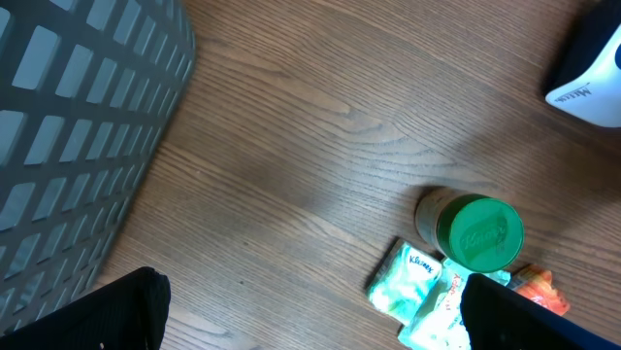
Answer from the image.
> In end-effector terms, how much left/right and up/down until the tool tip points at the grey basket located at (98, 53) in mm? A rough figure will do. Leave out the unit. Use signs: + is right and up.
-110, 58
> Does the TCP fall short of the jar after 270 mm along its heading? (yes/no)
No
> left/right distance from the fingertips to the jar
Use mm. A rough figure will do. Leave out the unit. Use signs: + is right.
134
